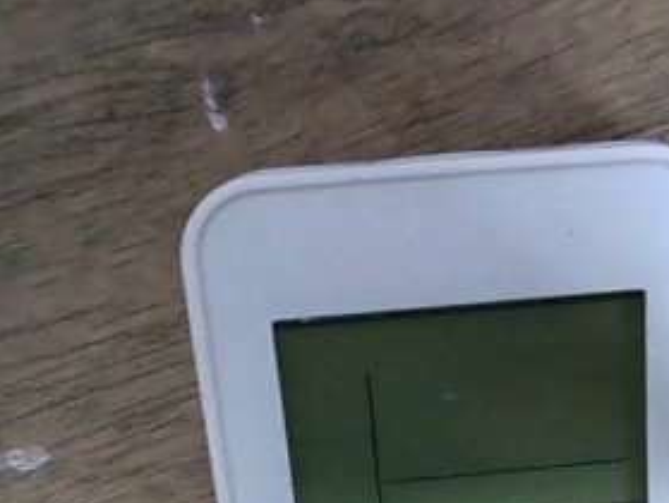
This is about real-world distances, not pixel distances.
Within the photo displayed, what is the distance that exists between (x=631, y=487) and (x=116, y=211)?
65 mm

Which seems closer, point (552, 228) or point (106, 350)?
point (552, 228)

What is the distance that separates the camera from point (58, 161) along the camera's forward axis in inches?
4.33

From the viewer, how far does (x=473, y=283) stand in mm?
94

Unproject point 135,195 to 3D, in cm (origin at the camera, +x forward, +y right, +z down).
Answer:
(11.0, -2.2, -0.6)

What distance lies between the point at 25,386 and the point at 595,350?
0.067m

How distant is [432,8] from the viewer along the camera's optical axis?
4.12 inches

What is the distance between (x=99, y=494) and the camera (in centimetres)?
11.7

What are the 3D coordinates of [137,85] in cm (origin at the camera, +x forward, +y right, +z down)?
(10.8, -2.1, -1.8)

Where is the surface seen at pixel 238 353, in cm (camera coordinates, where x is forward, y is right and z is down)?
(9.6, -1.0, 1.0)

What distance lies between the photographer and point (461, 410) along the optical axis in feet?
0.317

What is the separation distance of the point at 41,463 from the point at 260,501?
33 mm

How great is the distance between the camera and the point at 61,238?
0.112 m

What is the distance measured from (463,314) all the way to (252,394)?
23 mm

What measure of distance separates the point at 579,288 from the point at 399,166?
22 millimetres

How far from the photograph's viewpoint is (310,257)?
3.71 inches

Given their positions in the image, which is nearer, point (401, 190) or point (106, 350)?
point (401, 190)

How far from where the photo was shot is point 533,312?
9.4 centimetres

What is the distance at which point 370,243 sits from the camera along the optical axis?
94 millimetres

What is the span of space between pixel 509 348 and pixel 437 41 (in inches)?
1.39
